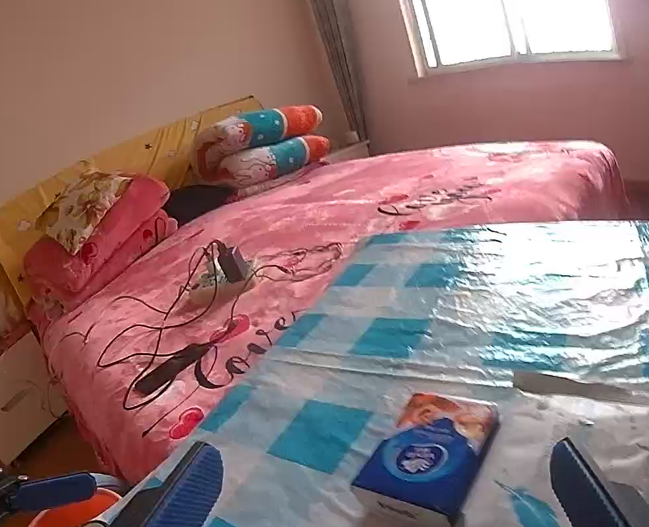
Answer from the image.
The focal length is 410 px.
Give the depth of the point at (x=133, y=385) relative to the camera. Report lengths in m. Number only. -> 0.62
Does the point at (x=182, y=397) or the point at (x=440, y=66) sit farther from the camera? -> point at (x=440, y=66)
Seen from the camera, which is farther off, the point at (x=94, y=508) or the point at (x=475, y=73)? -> point at (x=475, y=73)
